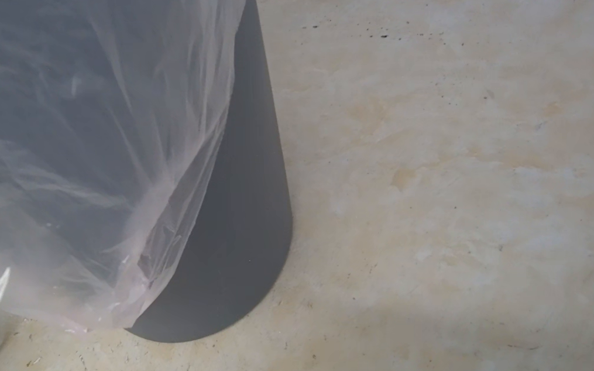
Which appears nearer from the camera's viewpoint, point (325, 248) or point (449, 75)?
point (325, 248)

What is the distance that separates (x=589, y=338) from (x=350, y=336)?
12.7 cm

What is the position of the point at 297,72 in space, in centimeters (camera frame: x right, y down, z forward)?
(-0.5, -10.8, 44.0)

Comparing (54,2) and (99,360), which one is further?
(99,360)

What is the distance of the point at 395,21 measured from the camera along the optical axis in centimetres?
45.8

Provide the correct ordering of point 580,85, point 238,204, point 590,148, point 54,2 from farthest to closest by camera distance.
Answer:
1. point 580,85
2. point 590,148
3. point 238,204
4. point 54,2

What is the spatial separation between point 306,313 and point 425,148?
162mm

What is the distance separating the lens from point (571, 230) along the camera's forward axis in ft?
0.989

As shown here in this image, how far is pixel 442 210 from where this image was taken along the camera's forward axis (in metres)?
0.322

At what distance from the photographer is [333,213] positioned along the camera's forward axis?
332 millimetres

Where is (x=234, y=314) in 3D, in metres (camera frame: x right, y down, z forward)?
(-0.046, 0.088, 0.278)

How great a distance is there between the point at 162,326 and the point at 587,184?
0.988ft

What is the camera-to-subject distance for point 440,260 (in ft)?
0.984

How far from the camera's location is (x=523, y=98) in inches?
14.66

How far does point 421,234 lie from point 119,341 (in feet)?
0.801

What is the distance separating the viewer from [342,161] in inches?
14.25

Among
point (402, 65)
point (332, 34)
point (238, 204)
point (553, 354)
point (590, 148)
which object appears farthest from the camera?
point (332, 34)

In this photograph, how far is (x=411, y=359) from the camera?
26.2cm

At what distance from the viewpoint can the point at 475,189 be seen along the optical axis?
0.329 m

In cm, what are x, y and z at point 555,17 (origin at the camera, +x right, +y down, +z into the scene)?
(20.9, -12.9, 41.9)

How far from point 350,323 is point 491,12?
0.312 m

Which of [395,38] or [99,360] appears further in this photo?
[395,38]

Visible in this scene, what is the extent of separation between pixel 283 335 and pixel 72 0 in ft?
0.794
